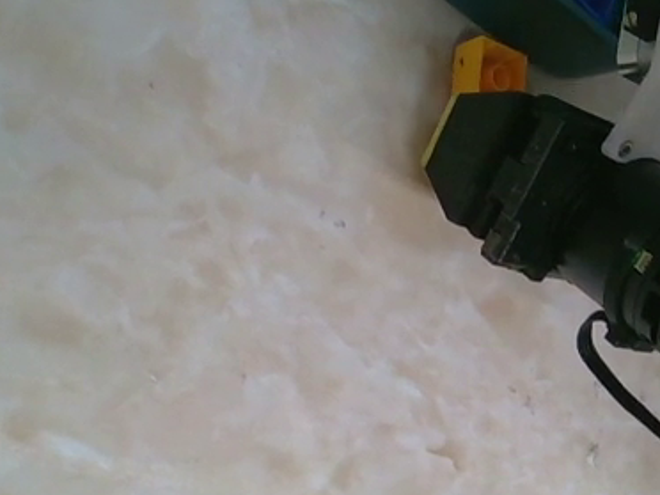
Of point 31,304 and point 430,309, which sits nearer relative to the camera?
point 31,304

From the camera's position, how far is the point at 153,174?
0.280 meters

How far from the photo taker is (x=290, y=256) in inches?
12.10

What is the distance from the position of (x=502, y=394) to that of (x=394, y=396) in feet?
0.232

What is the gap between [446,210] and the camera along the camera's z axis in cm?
29.8

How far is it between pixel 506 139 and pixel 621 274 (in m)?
0.073

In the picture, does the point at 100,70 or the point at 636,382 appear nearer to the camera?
the point at 100,70

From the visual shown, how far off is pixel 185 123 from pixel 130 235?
0.166 ft

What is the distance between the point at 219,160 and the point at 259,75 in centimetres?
4.2

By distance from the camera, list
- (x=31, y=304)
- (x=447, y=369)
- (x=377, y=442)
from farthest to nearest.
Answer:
(x=447, y=369)
(x=377, y=442)
(x=31, y=304)

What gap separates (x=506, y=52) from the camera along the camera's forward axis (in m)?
0.345

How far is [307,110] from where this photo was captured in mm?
315

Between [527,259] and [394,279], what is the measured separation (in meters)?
0.081

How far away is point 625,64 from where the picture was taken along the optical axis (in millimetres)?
262

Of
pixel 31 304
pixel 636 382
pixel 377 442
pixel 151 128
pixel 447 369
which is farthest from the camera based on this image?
pixel 636 382

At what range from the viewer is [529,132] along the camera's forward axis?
280mm

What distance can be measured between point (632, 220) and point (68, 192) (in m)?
0.204

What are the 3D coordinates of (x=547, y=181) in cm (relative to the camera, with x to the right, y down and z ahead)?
(7.9, -2.4, 25.4)

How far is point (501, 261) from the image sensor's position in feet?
0.871

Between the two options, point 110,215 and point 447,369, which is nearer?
point 110,215

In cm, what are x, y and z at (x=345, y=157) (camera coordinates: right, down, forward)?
(0.7, -4.1, 32.4)

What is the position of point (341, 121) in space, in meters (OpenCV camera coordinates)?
(0.006, -0.057, 0.323)

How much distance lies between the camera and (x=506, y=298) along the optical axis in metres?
0.370
